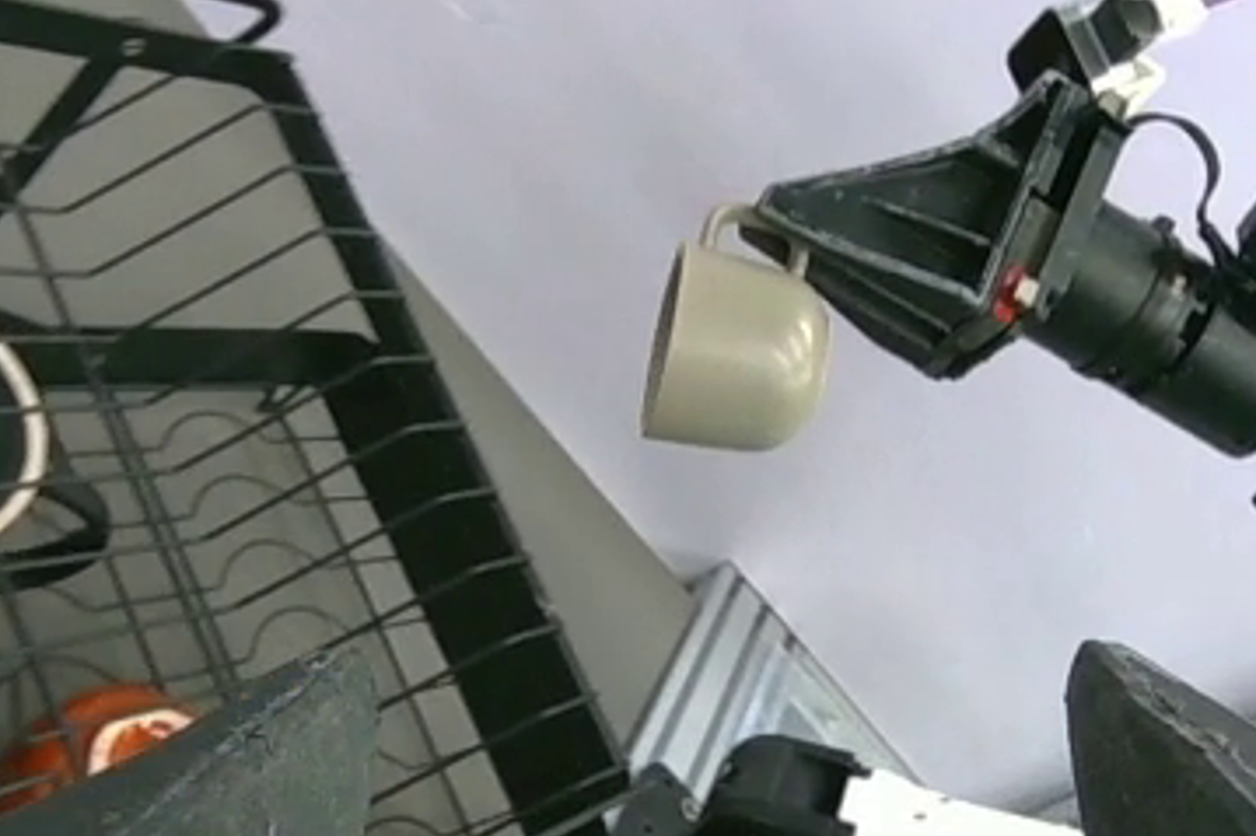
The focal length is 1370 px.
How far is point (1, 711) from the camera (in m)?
0.506
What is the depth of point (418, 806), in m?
0.648
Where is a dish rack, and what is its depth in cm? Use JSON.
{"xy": [166, 243], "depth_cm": 71.2}
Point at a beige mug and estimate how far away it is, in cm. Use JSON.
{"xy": [739, 348], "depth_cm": 43.6}
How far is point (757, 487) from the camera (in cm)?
95.1
